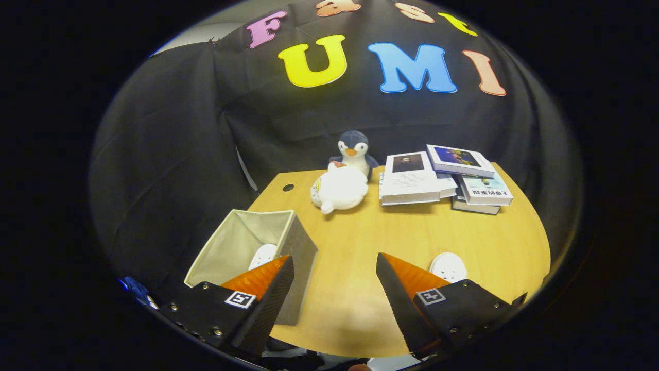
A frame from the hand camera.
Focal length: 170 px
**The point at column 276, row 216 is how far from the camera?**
0.343 meters.

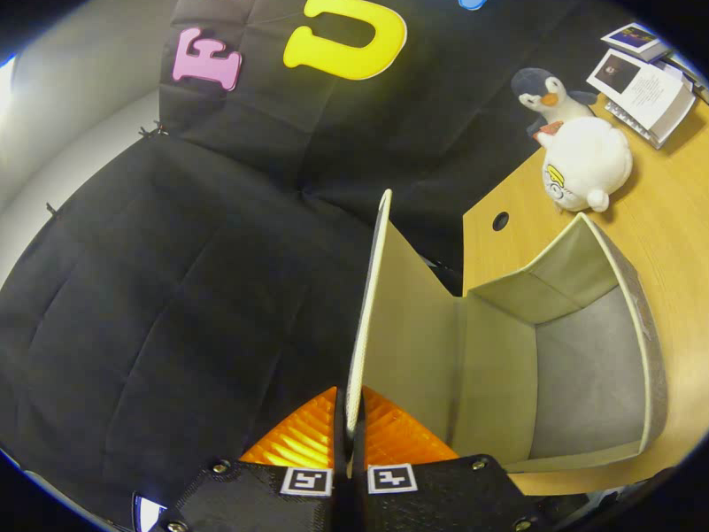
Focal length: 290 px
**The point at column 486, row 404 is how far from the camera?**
0.243 meters.

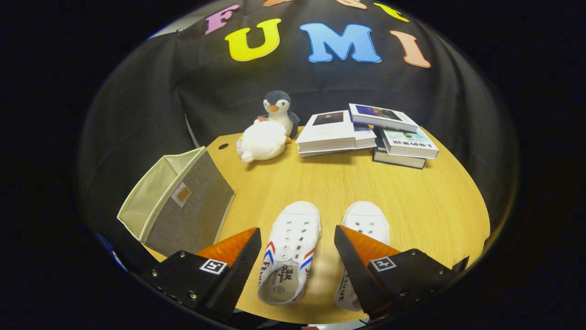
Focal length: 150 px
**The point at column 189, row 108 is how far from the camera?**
0.737 meters.

